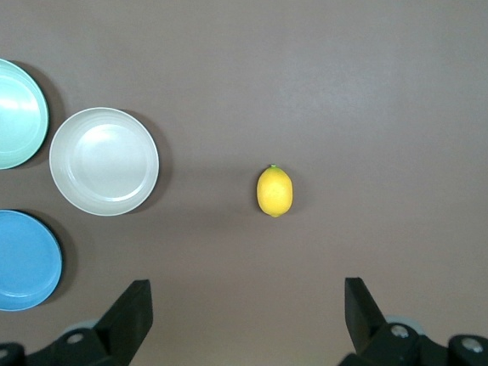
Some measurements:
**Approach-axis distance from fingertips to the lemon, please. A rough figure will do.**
39 centimetres

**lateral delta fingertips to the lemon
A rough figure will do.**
right: 2 centimetres

